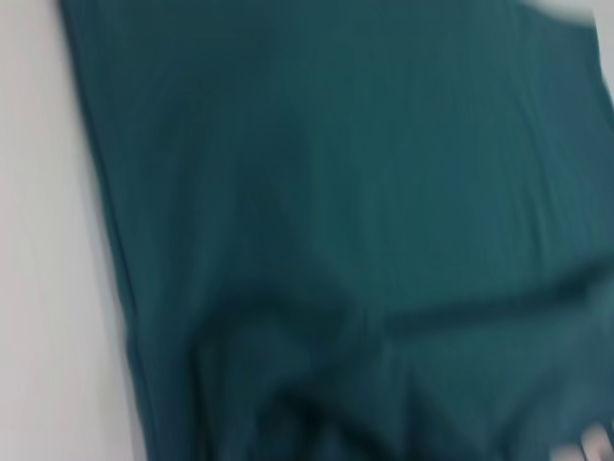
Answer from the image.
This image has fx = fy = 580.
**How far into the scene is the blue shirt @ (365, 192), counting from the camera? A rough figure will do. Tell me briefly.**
Depth: 33 cm.

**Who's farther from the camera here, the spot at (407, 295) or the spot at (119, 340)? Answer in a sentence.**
The spot at (407, 295) is further.

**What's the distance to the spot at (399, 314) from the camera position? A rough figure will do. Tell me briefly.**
Around 32 cm.

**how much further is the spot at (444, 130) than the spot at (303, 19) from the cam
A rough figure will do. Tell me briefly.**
Looks like 6 cm.

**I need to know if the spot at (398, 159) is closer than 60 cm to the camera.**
Yes.

